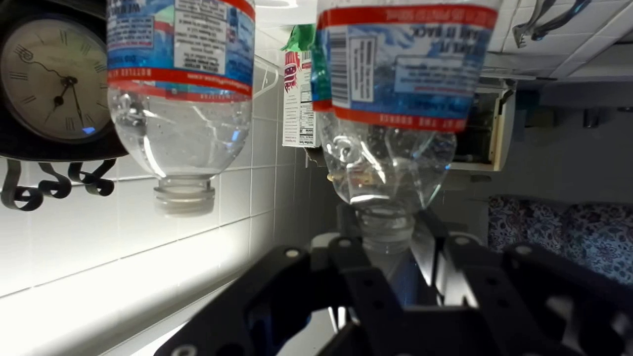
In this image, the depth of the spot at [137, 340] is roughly 0.536 meters.
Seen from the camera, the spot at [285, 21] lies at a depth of 0.434 meters.
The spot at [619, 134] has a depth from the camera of 1.180 meters.
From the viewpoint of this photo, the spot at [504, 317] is 0.082 meters away.
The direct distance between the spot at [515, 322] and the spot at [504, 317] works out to 0.003 meters.
